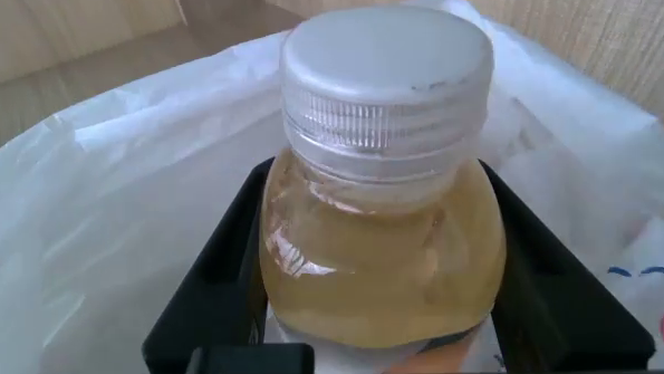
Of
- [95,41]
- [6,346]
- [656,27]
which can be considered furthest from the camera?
[95,41]

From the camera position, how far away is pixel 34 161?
0.18 meters

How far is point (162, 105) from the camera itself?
18.8 centimetres

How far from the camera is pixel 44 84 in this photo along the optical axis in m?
0.51

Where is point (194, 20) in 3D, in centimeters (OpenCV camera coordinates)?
(-21.9, -26.7, 58.1)

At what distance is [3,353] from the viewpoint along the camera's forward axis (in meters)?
0.17

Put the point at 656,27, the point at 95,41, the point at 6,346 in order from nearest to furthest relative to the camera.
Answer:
the point at 6,346 < the point at 656,27 < the point at 95,41

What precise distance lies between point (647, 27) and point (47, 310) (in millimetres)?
400

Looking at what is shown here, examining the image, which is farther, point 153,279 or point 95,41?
point 95,41

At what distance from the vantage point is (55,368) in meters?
0.18

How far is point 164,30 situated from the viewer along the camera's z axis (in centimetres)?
58.1

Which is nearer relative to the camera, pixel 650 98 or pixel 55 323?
pixel 55 323

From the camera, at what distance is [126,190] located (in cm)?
20.4

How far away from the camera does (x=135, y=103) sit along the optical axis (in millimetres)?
187

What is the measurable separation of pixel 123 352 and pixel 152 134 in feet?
0.39

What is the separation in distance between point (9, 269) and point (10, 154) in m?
0.06

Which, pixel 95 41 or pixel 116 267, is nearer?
pixel 116 267

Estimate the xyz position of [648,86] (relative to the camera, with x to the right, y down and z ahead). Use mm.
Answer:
(221, -70, 249)

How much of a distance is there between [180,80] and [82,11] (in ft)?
1.52

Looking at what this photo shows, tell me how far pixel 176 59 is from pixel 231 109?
408 mm

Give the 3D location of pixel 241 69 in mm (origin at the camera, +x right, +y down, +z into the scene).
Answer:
(-48, -62, 193)

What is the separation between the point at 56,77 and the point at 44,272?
1.498ft

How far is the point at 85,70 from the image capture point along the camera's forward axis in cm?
53.6
